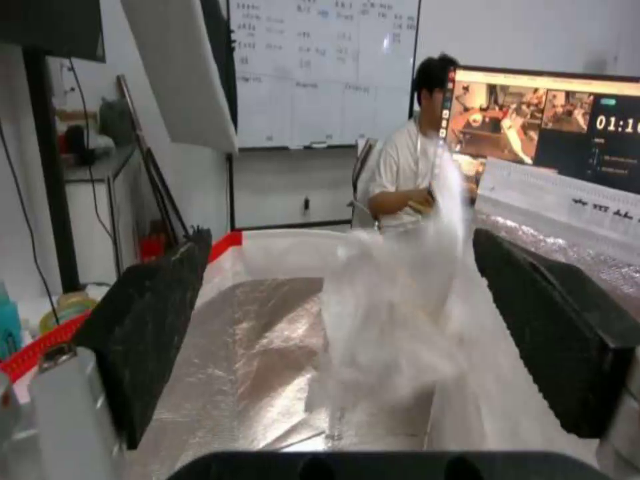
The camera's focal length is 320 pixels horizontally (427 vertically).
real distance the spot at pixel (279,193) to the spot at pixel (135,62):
1.3 m.
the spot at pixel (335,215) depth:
3.2 m.
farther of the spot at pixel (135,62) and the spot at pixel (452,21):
The spot at pixel (452,21).
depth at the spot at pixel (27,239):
1.0 m.
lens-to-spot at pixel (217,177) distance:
2.7 m.
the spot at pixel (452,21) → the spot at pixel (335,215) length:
1.7 m.
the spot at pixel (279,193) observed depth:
2.9 m.
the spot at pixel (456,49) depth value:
3.1 m.
